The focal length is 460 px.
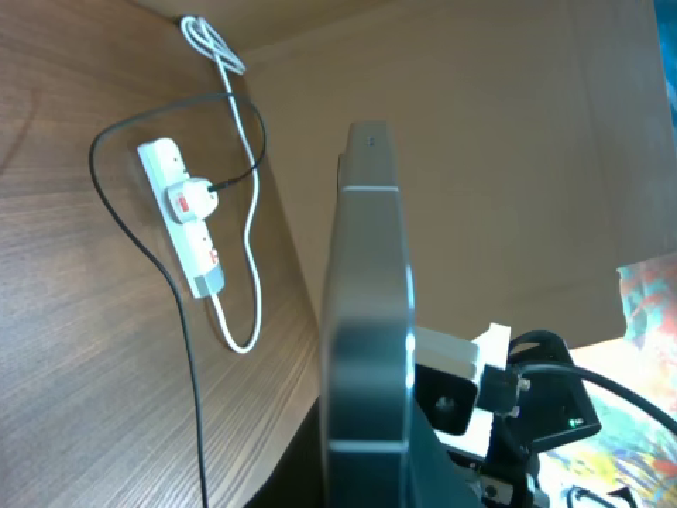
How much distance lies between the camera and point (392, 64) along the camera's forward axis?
0.885 m

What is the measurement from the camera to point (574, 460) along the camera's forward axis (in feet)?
7.907

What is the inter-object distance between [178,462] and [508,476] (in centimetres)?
39.0

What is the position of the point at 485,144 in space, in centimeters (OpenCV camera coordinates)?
(28.7, -21.3, 87.5)

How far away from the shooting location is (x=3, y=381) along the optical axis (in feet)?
1.130

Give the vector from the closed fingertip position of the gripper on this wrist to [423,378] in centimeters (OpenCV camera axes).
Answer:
(3.4, 2.3, 11.0)

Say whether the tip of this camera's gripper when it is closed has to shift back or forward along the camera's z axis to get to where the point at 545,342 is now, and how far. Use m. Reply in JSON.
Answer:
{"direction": "forward", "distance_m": 0.189}

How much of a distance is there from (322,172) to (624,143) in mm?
586

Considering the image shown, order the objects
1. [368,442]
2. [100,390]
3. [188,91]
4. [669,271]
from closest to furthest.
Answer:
[368,442]
[100,390]
[188,91]
[669,271]

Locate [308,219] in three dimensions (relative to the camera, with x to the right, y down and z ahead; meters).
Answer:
(-0.064, -0.074, 0.994)

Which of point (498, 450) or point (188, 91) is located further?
point (188, 91)

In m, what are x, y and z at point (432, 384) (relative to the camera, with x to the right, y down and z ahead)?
(0.043, 0.059, 0.206)

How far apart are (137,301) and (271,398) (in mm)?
320

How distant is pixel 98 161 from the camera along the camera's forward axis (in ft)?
1.613

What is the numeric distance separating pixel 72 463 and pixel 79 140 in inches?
11.90

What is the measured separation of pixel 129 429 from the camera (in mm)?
445

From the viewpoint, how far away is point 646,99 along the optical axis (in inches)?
31.47

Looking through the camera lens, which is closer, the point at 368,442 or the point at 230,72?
the point at 368,442

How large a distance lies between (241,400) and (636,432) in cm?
249.2

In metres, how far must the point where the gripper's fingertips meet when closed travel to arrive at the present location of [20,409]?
0.360

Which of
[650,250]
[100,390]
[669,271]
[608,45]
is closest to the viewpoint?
[100,390]

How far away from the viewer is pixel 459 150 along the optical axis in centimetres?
88.9

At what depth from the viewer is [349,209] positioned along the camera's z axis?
79 millimetres

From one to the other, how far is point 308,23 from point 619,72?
0.586 meters

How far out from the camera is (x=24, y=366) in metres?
0.362

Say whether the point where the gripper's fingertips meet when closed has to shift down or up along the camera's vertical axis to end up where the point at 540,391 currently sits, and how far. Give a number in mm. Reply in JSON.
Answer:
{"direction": "down", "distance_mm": 47}

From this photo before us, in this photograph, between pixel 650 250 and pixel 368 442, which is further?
pixel 650 250
